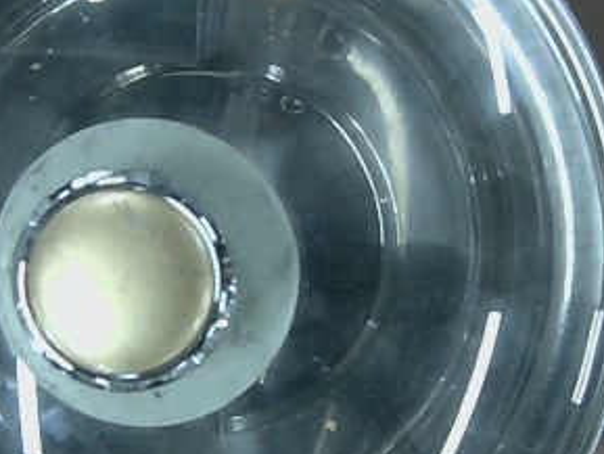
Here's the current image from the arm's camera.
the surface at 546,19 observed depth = 24.8 centimeters
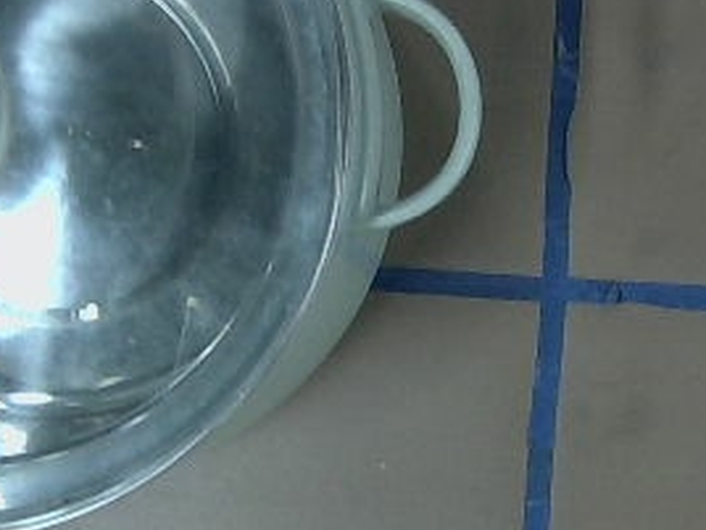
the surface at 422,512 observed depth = 48.1 centimeters
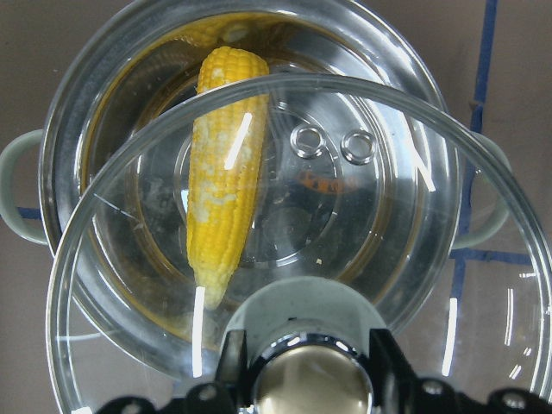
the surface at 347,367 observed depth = 13.4 centimeters
